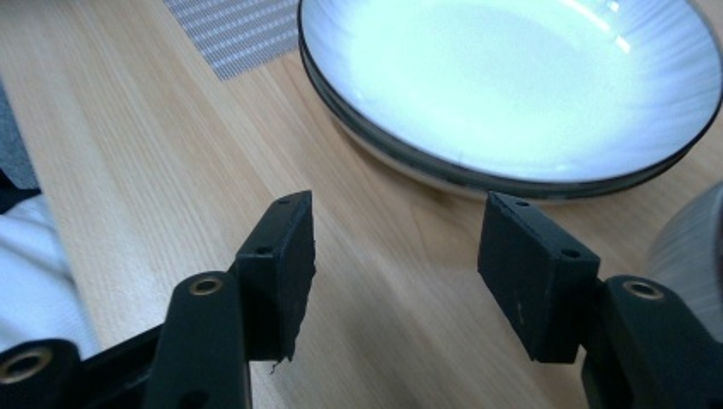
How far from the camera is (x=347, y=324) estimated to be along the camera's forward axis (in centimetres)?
13.4

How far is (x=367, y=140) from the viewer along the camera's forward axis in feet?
0.436

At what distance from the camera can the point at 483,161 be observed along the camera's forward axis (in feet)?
0.531

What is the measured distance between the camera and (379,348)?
0.426 feet

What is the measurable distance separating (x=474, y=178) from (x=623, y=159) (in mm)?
67

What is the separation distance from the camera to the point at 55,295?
0.570ft

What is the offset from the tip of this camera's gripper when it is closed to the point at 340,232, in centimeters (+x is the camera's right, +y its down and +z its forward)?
(-1.7, 0.5, 3.9)

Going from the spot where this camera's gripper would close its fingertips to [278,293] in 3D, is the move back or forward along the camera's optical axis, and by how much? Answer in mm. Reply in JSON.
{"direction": "back", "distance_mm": 42}

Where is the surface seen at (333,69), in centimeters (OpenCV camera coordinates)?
(-1.2, -6.0, 16.3)

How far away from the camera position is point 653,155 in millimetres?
131

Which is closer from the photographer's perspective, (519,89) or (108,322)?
(108,322)

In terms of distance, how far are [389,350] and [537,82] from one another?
0.481 ft

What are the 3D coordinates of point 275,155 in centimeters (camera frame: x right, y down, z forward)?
(-3.9, -2.2, 16.9)

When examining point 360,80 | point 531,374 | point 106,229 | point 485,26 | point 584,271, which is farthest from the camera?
point 485,26

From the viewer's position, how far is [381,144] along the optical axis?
0.426 feet

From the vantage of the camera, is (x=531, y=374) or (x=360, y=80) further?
(x=360, y=80)

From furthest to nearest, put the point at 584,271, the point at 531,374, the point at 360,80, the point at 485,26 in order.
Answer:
the point at 485,26 → the point at 360,80 → the point at 531,374 → the point at 584,271

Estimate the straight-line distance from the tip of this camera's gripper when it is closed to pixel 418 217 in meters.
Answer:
0.046

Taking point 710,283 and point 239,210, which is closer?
point 710,283

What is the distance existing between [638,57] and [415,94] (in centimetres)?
11.0

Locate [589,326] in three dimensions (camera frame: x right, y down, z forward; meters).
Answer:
(0.043, 0.023, 0.069)

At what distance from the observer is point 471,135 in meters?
0.169

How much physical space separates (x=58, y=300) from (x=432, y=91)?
0.203 m

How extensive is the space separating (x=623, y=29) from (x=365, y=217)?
0.537 feet

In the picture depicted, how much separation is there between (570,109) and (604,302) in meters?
0.137

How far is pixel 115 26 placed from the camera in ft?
0.688

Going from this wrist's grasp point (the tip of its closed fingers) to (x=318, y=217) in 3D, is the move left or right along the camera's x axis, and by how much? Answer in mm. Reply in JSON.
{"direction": "left", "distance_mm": 27}
